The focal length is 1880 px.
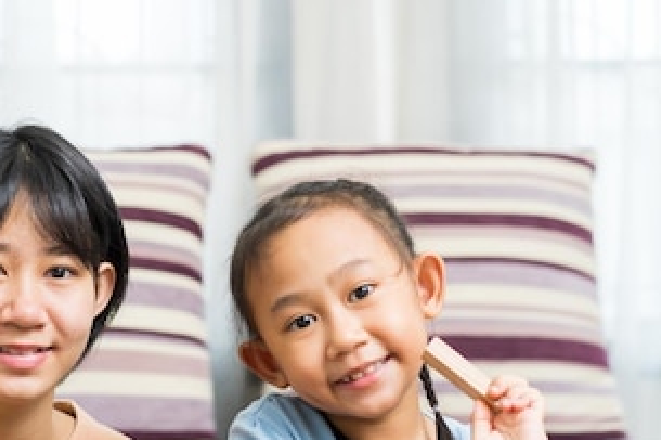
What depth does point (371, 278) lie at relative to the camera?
1.42 meters

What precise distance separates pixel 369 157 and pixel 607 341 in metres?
0.64

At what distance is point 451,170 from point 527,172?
127mm

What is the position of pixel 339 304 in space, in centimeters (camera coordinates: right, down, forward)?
(1, 6, 140)

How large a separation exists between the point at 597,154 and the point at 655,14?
338 mm

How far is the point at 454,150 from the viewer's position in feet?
10.1

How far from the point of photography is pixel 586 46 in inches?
137

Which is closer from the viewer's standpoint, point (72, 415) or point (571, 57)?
point (72, 415)

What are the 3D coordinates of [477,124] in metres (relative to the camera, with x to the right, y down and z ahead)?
(0.27, -0.17, 3.41)

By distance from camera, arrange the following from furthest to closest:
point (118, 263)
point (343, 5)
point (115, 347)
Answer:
1. point (343, 5)
2. point (115, 347)
3. point (118, 263)

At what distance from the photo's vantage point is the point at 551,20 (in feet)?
11.3

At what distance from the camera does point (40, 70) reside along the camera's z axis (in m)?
3.31

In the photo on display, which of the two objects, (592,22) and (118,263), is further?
(592,22)

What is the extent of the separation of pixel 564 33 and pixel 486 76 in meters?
0.16

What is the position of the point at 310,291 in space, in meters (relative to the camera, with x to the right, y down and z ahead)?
(-0.01, 0.05, 1.40)

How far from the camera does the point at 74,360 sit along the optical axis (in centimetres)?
143

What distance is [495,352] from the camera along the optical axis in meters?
2.91

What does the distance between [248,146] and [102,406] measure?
2.50 feet

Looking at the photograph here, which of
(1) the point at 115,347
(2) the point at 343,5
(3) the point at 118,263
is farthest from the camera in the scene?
(2) the point at 343,5

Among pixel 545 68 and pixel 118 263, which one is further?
pixel 545 68

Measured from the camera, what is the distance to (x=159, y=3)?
339 cm

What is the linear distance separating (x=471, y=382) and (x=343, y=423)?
279 mm

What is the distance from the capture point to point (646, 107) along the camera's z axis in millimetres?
3450
